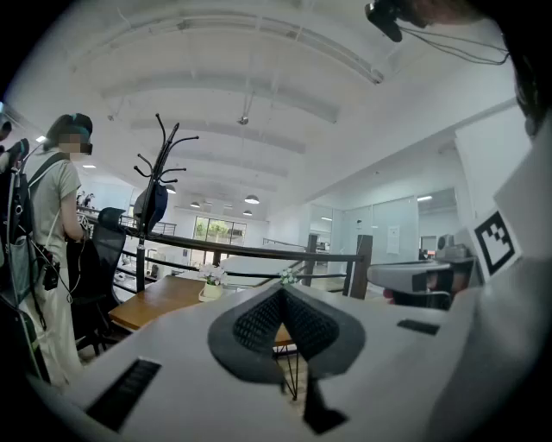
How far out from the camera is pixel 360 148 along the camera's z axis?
1.64 m

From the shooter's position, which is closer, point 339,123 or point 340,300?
point 340,300

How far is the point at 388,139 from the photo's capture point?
116.6 centimetres

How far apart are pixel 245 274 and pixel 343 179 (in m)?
2.11

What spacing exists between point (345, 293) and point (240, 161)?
4.47 m

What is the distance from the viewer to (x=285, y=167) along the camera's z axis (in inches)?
166.02

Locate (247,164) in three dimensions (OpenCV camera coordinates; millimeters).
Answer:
(-1035, -1915, 4179)

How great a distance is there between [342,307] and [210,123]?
405.4cm

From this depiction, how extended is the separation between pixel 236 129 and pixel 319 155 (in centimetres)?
221.6

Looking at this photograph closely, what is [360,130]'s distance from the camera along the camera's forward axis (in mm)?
1606

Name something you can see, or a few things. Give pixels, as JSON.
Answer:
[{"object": "black coat stand", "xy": [159, 163]}]

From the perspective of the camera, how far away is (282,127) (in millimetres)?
2748

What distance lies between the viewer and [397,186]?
2.46 metres

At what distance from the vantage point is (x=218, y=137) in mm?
3111

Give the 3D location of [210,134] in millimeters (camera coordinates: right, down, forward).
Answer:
(-1828, -2373, 2964)

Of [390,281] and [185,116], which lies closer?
[390,281]

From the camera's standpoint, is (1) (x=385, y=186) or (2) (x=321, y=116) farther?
(1) (x=385, y=186)

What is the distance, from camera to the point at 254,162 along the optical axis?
13.440ft
